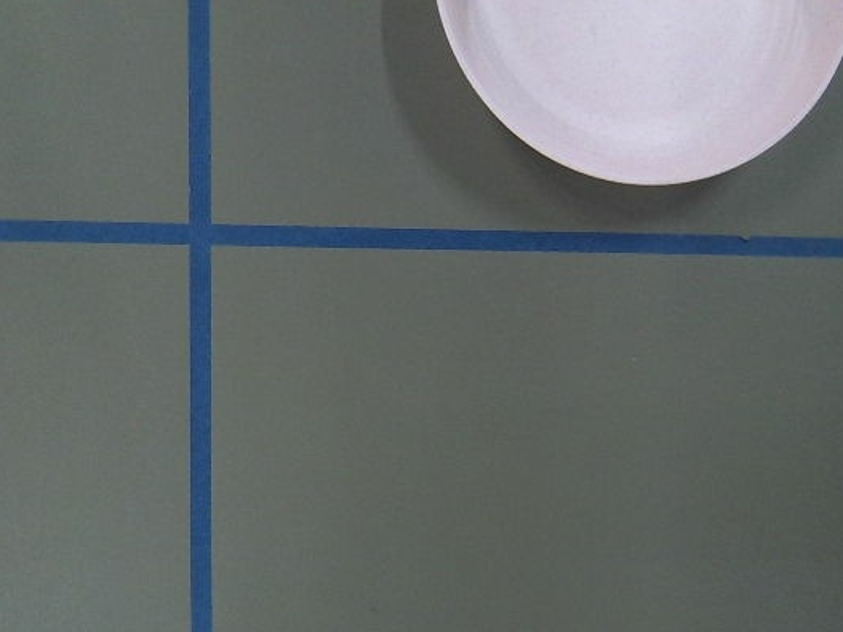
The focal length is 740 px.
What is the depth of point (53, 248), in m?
0.35
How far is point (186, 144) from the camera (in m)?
0.35
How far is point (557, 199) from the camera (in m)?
0.36
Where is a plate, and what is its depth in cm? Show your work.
Location: (651, 92)
Edges: (475, 91), (824, 91)
Size in the image = 824 - 475 = 349 px
Real size ~ 16.3 cm
Distance from the camera = focal length * real size / size in the image = 740 * 16.3 / 349 = 34.6 cm
